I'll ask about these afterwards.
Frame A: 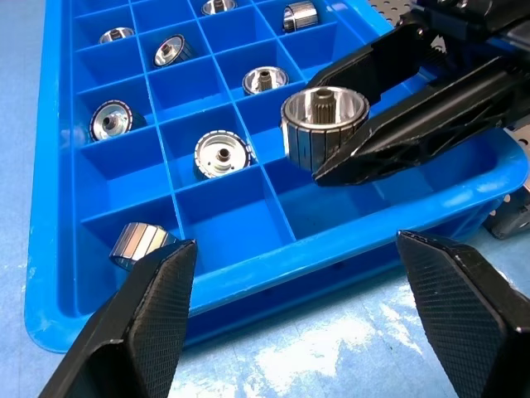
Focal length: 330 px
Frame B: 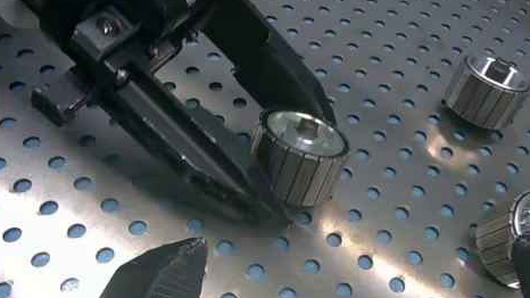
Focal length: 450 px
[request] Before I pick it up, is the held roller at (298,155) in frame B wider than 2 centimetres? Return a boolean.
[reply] true
